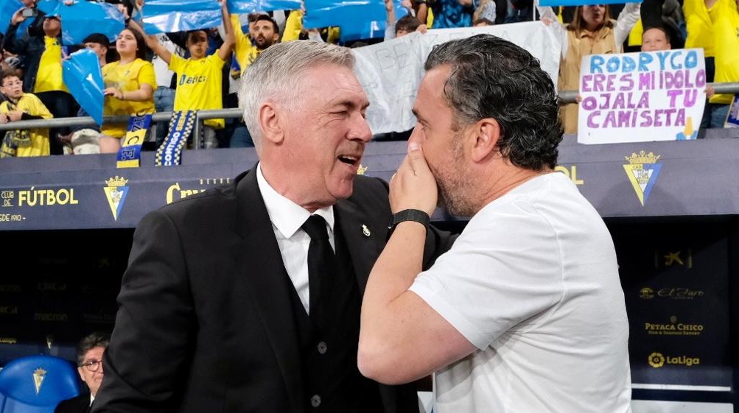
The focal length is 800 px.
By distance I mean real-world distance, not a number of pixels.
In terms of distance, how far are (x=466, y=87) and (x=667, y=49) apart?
12.2ft

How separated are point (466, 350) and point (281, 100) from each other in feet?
3.02

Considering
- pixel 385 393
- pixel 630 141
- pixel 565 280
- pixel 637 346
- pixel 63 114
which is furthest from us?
pixel 63 114

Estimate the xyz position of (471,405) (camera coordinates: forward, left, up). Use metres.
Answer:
(1.80, -0.23, -0.45)

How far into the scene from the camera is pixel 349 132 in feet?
7.30

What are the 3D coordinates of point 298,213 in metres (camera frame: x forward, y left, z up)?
(2.16, 0.19, -0.02)

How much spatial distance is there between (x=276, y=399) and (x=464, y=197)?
0.67 meters

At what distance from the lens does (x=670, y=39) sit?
18.2ft

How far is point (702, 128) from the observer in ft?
16.3

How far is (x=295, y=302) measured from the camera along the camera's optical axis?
2039 millimetres

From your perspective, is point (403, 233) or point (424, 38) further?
point (424, 38)

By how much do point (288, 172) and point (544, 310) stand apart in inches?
33.1

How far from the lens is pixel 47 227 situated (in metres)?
5.07

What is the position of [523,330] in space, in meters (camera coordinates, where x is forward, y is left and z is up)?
(1.72, -0.34, -0.27)

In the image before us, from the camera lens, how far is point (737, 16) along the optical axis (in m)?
5.47

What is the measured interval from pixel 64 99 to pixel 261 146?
5633 millimetres

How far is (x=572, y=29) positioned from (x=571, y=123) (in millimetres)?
835

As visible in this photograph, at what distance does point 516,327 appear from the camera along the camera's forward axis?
1736 millimetres

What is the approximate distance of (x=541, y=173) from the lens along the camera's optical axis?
1905mm

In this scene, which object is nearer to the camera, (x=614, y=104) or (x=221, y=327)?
(x=221, y=327)

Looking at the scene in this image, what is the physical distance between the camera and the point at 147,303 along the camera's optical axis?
1906 millimetres

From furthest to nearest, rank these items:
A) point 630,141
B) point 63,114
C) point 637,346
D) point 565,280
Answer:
point 63,114 > point 637,346 > point 630,141 > point 565,280

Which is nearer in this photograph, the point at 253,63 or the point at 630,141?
the point at 253,63
